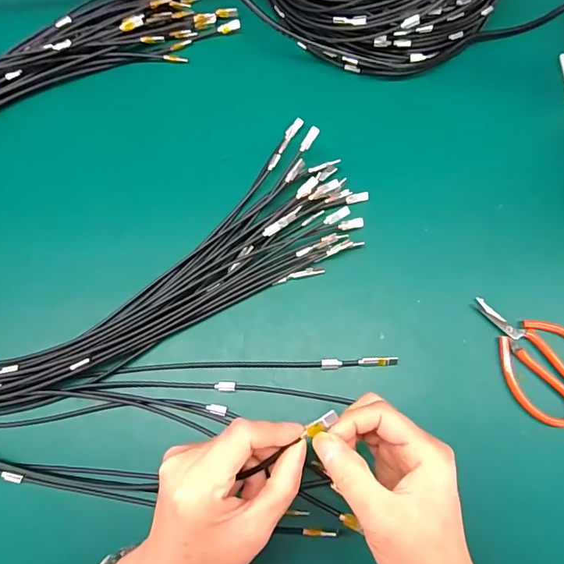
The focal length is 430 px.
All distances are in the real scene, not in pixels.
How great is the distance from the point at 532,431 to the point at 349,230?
0.728 ft

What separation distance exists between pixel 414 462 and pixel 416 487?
0.012 m

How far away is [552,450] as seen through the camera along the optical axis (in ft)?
1.130

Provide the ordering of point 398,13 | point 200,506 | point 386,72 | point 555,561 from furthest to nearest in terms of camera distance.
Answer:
point 386,72 → point 398,13 → point 555,561 → point 200,506

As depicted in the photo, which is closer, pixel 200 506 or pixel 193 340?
pixel 200 506

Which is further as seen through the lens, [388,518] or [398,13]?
[398,13]

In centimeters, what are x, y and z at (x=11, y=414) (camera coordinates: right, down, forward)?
(-22.5, 11.0, 36.6)

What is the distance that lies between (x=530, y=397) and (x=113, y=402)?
1.131 feet

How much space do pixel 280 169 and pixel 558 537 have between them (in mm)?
374

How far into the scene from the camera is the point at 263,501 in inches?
9.51

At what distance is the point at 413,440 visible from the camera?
0.809 ft

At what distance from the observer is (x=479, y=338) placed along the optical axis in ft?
1.217

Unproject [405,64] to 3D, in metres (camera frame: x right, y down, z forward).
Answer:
(0.130, -0.230, 0.449)

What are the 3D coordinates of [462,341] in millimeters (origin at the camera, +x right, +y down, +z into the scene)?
(155, 50, 371)

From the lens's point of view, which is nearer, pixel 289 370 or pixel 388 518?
pixel 388 518

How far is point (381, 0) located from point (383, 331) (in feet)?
1.021

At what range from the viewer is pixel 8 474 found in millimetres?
354

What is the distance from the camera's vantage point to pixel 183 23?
0.477m

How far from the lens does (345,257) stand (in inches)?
15.59

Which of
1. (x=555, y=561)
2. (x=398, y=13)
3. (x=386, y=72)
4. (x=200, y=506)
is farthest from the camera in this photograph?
(x=386, y=72)

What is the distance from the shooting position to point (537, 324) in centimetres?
36.8

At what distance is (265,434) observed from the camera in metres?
0.243

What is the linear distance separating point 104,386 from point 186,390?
71 millimetres
